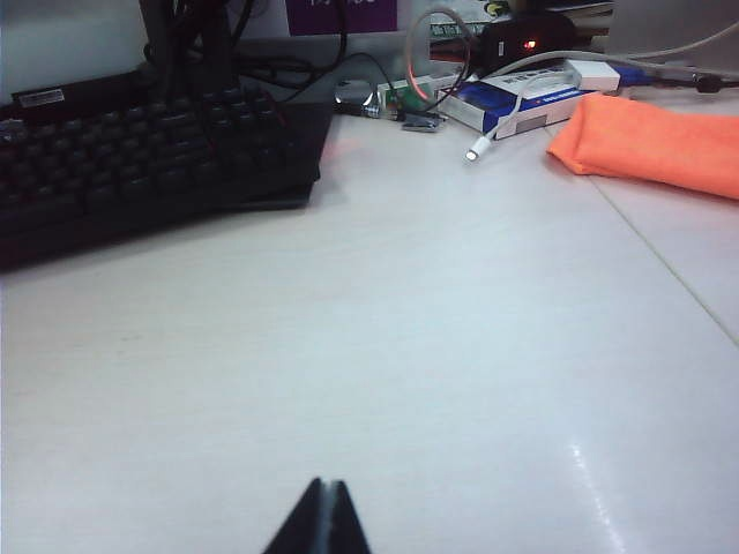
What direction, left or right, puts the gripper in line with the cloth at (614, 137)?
right
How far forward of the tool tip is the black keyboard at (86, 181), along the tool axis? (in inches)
~11.3 in
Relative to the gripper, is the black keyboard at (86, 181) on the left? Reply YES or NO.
YES
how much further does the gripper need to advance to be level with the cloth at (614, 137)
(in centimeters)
~38.2 cm
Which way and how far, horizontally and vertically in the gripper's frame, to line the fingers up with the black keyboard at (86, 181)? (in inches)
7.8 in to the left, then 1.6 in down
